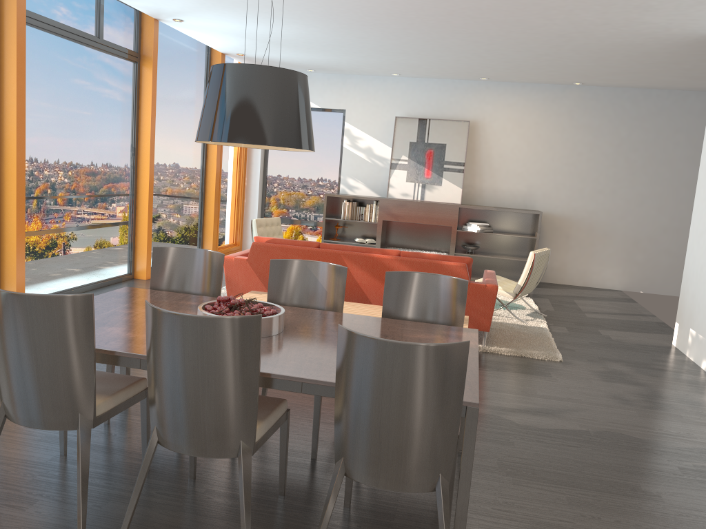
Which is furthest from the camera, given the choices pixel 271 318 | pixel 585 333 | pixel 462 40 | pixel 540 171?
pixel 540 171

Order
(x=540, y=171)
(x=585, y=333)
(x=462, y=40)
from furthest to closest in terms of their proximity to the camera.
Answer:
(x=540, y=171), (x=462, y=40), (x=585, y=333)

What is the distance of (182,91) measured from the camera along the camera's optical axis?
27.8 feet

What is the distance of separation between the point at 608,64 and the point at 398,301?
5862 millimetres

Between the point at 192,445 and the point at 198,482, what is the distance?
673mm

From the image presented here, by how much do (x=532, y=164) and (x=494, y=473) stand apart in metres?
7.40

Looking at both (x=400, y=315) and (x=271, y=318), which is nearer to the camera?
(x=271, y=318)

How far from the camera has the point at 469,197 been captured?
1007 cm

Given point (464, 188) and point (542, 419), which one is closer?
point (542, 419)

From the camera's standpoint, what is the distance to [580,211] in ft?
32.0

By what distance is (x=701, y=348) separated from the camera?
222 inches

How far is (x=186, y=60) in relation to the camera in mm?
8496

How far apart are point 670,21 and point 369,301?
3.83 m

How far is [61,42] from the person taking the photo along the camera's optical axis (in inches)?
236

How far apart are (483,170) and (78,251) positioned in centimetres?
625

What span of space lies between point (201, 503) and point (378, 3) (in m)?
4.83

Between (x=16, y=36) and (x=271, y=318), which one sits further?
(x=16, y=36)

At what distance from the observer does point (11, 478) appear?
282cm

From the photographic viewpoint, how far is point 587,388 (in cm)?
477

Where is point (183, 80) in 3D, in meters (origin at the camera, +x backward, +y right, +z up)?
(-8.47, -2.35, 2.47)

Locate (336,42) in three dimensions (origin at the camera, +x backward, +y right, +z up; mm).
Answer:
(-7765, -215, 2756)

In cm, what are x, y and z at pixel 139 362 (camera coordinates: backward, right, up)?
(-253, -88, -43)

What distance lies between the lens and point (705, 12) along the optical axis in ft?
17.6
